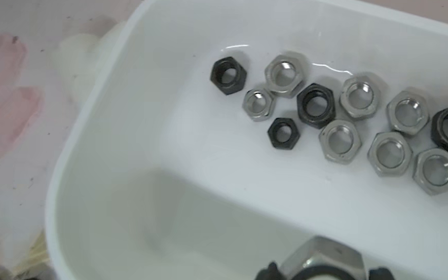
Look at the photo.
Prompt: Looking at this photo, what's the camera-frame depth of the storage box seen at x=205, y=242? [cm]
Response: 23.1 cm

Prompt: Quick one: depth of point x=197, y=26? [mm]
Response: 230 mm

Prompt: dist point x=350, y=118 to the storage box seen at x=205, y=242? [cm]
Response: 11.4 cm

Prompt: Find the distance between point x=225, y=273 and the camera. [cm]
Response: 22.4 cm

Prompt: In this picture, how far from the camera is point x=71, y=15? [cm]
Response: 30.2 cm

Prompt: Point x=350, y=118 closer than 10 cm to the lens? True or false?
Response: False

